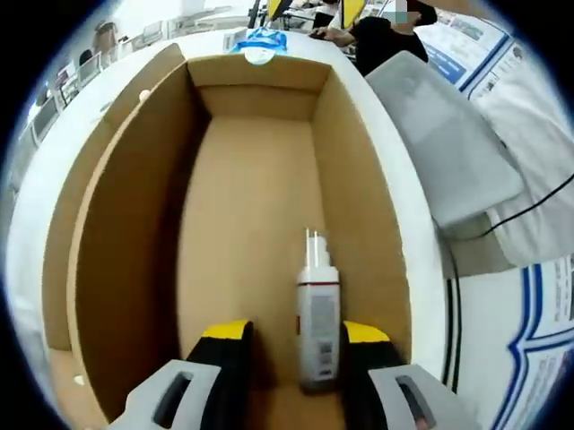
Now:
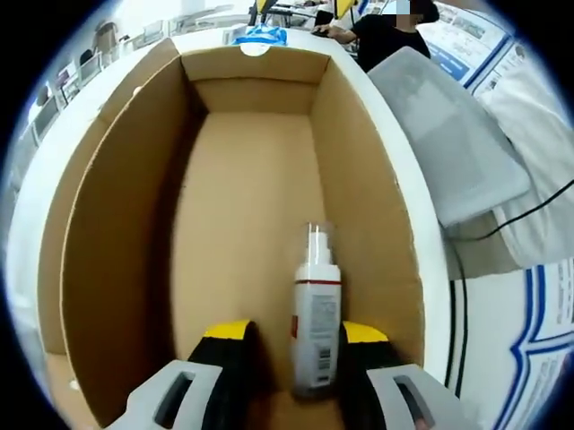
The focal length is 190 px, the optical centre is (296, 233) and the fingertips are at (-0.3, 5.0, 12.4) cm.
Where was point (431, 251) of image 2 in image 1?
[422, 254]
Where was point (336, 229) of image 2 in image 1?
[334, 233]
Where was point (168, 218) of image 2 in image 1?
[174, 221]
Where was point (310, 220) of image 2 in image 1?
[308, 226]
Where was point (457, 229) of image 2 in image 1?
[453, 229]
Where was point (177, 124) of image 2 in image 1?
[183, 129]
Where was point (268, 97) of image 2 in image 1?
[271, 104]
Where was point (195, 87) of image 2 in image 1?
[200, 92]
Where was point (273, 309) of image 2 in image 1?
[274, 308]
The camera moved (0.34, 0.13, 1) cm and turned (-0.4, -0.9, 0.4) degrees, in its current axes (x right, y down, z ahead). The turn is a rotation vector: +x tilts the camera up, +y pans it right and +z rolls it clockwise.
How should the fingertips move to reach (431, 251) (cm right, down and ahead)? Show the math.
In image 1: (422, 254)
Lens distortion: too large to triangulate
Estimated depth ≈ 18.5 cm
Right of the camera ≈ 16.2 cm
Down from the camera ≈ 2.2 cm
Offset = (right, down, depth) - fingertips = (16.2, 2.2, 18.5) - (-0.3, 5.0, 12.4) = (16.5, -2.8, 6.1) cm
If I closed now, would that point be between the fingertips? no
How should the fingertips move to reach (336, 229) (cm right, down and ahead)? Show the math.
In image 1: (334, 233)
Lens distortion: small
Without the rotation = (334, 233) rotated by (0.4, 0.9, -0.4) degrees = (337, 231)
Shift in y = 231 - 229 = 2 px, too small to triangulate
Estimated depth ≈ 14.1 cm
Right of the camera = (x - centre x) × depth / focal length = (336 - 296) × 14.1 / 190 = 3.0 cm
Down from the camera = (y - centre y) × depth / focal length = (229 - 233) × 14.1 / 190 = -0.3 cm
Offset = (right, down, depth) - fingertips = (3.0, -0.3, 14.1) - (-0.3, 5.0, 12.4) = (3.3, -5.3, 1.7) cm
If I closed now, would that point be between the fingertips? no
